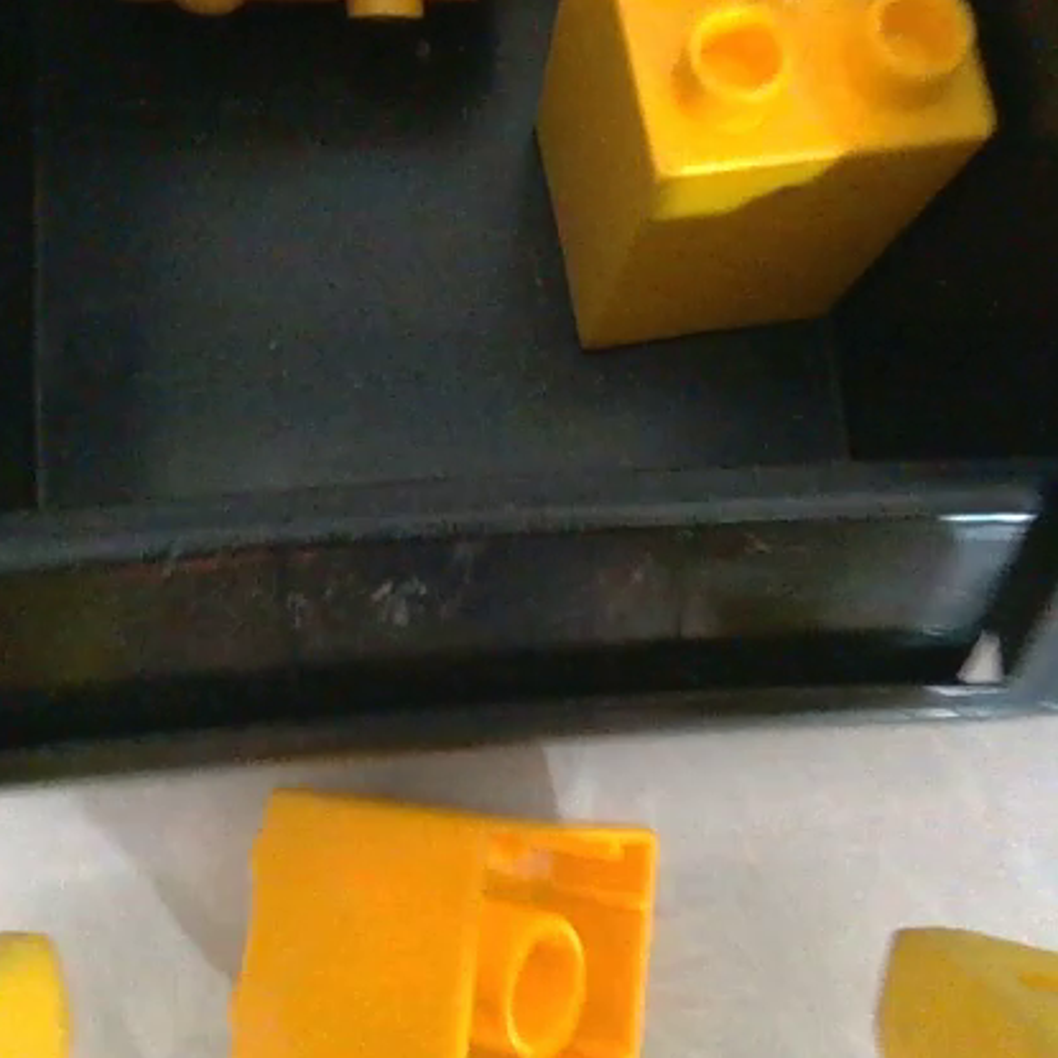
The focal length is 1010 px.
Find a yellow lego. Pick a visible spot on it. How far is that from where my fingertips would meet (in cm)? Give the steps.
Where the fingertips would meet: pixel (470, 986), depth ≈ 9.3 cm
Yellow lego: pixel (444, 975), depth ≈ 8.5 cm
Ahead = object depth - fingertip depth = 8.5 - 9.3 = -0.8 cm
Right of the fingertips ≈ -0.2 cm
Down from the fingertips ≈ -0.4 cm
Total distance = sqrt(ahead^2 + right^2 + down^2) = sqrt((-0.8)^2 + (-0.2)^2 + (-0.4)^2) = 0.9 cm
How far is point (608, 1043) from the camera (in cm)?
10.3
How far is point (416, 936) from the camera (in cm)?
8.8
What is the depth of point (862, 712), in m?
0.09
